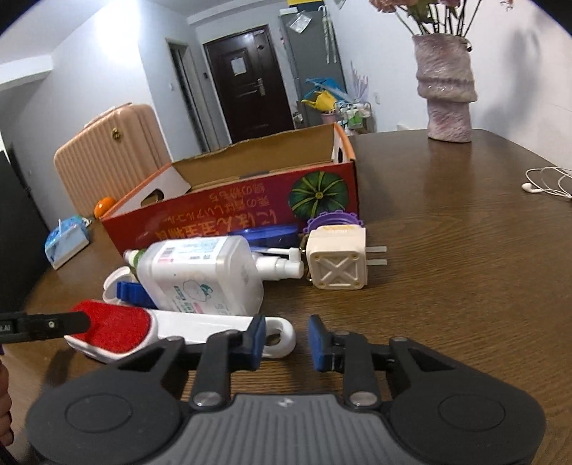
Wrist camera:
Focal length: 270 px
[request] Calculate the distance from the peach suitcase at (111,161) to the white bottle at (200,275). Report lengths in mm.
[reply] 552 mm
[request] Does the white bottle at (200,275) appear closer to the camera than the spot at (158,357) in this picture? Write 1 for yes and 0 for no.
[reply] 0
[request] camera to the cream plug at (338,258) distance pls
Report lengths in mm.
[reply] 186 mm
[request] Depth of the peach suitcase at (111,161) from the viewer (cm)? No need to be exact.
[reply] 50 cm
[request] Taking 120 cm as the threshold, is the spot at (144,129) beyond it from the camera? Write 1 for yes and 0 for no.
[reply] 0
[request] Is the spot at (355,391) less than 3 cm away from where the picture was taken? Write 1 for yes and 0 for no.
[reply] 0
